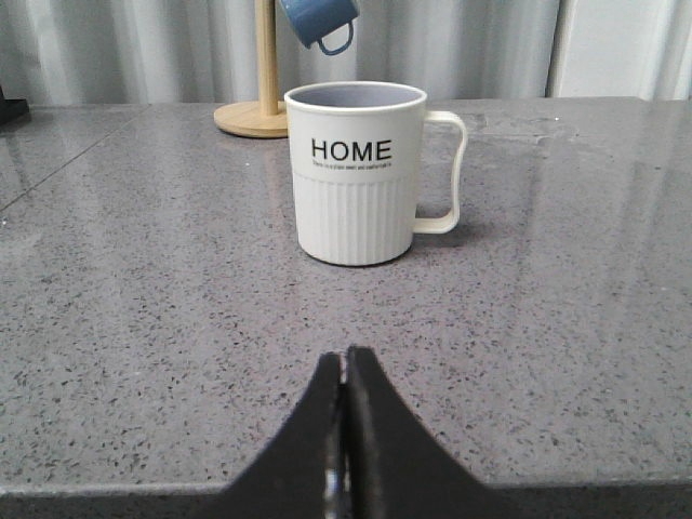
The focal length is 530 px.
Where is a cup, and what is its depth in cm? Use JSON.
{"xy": [356, 174], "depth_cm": 29.4}
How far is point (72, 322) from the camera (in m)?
0.275
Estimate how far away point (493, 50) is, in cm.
75.5
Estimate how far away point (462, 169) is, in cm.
48.7
